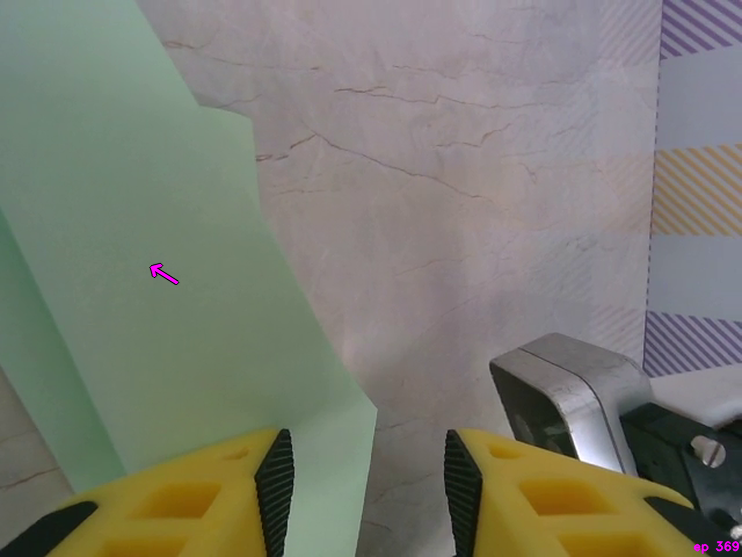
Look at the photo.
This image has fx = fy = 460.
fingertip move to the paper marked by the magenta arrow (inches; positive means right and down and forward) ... (-1.8, -1.3, +0.7)
